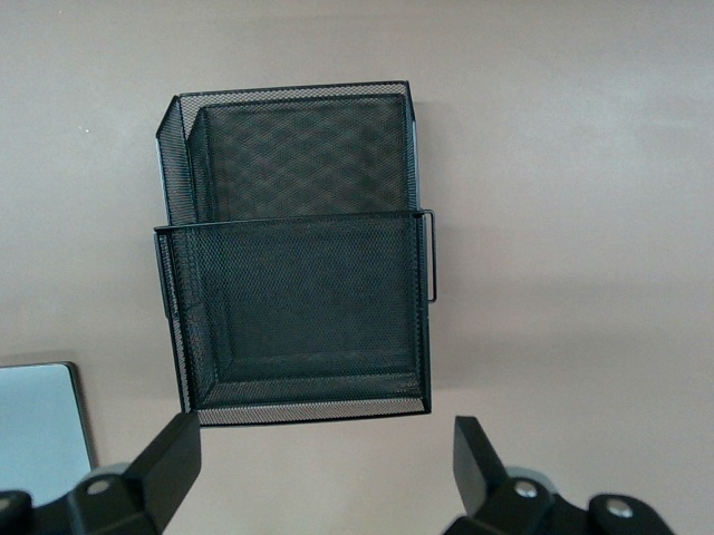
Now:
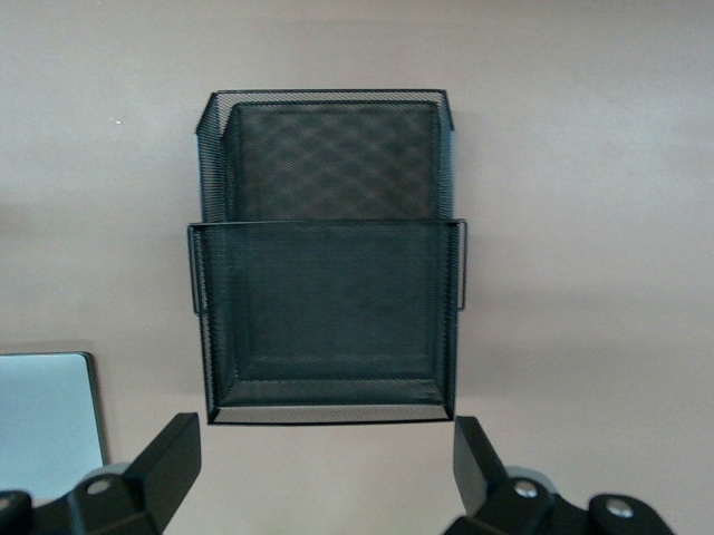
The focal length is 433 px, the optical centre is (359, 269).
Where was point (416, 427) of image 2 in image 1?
[402, 422]
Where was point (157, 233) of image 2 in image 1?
[132, 239]
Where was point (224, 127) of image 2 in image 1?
[189, 130]
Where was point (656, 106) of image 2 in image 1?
[626, 87]
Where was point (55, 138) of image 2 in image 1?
[24, 149]
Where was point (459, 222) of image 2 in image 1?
[424, 213]
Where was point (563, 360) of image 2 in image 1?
[547, 348]
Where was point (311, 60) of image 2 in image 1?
[275, 58]
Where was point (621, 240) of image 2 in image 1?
[599, 224]
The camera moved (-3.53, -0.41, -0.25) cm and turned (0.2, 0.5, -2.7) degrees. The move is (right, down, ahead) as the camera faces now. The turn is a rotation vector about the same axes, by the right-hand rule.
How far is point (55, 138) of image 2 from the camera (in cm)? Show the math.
Same point in image 1: (24, 149)
Lens distortion: small
Without the rotation = (24, 149) rotated by (-0.2, -0.5, 2.7) degrees = (24, 134)
Disparity in x = 24 - 55 = -31 px
Pixels from centre = 24 - 359 = -335 px
Depth = (focal length * move right - pixels from centre * move ahead) / disparity = (433 * (-3.53) - (-335) * (-0.25)) / (-31) = (-1528.49 - 83.75) / (-31) = -1612.24 / (-31) = 52.0 cm
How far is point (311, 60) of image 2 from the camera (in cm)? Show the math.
Same point in image 1: (275, 58)
Lens distortion: small
Without the rotation = (275, 58) rotated by (-0.2, -0.5, 2.7) degrees = (281, 56)
Disparity in x = 281 - 311 = -30 px
Pixels from centre = 281 - 359 = -78 px
Depth = (focal length * move right - pixels from centre * move ahead) / disparity = (433 * (-3.53) - (-78) * (-0.25)) / (-30) = (-1528.49 - 19.5) / (-30) = -1547.99 / (-30) = 51.6 cm
